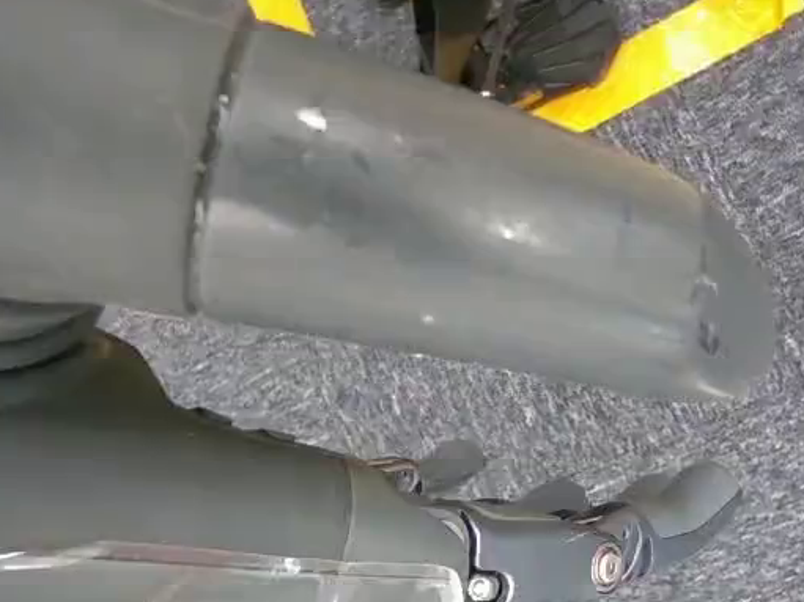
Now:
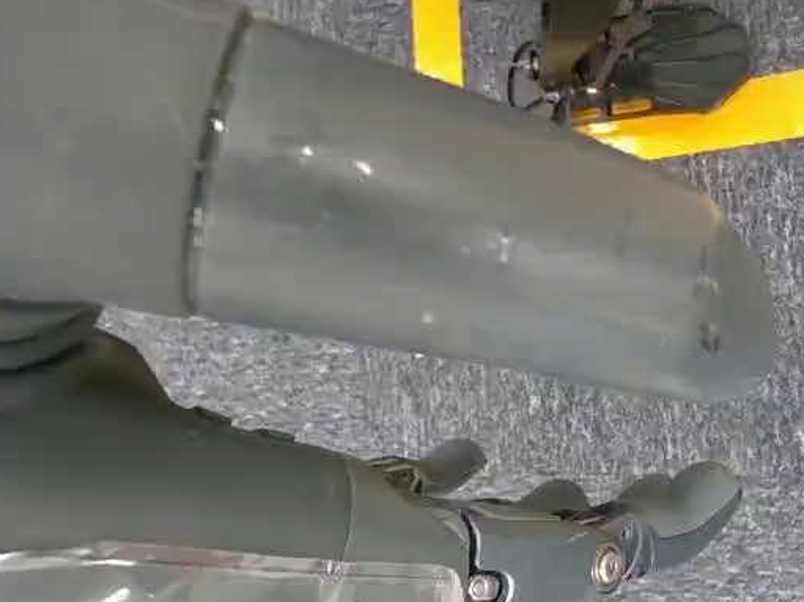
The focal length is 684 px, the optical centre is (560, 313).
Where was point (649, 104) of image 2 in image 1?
[540, 93]
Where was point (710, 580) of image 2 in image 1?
[760, 514]
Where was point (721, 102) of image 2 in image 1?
[605, 70]
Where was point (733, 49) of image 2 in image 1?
[599, 20]
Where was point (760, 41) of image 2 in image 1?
[621, 6]
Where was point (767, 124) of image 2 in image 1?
[653, 76]
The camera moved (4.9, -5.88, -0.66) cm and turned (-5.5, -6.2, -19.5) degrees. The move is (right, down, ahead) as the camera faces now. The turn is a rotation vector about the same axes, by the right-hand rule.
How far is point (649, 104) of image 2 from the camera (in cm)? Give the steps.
Same point in image 1: (540, 93)
Lens distortion: small
With the camera's turn undone = (540, 93) rotated by (5.5, 6.2, 19.5) degrees = (703, 36)
Shift in y = 36 - 104 = -68 px
Pixels from centre = 36 - 313 = -277 px
Depth = (focal length * move down - pixels from centre * move ahead) / shift = (684 * (-5.88) - (-277) * (-0.66)) / (-68) = (-4021.92 - 182.82) / (-68) = -4204.74 / (-68) = 61.8 cm
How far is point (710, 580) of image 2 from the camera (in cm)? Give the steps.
Same point in image 1: (760, 514)
Lens distortion: small
With the camera's turn undone = (760, 514) rotated by (5.5, 6.2, 19.5) degrees = (766, 518)
Shift in y = 518 - 580 = -62 px
Pixels from centre = 518 - 313 = 205 px
Depth = (focal length * move down - pixels from centre * move ahead) / shift = (684 * (-5.88) - 205 * (-0.66)) / (-62) = (-4021.92 - (-135.3)) / (-62) = -3886.62 / (-62) = 62.7 cm
